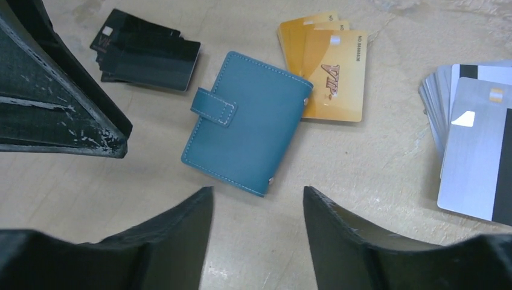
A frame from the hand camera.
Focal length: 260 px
- Estimate how far the thin credit card at x=335, y=49 sits to the left or right of the gripper tips. A rough figure will do.
- right 7 cm
- Please say distance from gripper finger tip until the card holder at x=249, y=111. A rough figure will do.
- 9 cm
- distance from camera to the thin credit card at x=335, y=49? A rough figure will do.
- 23 cm
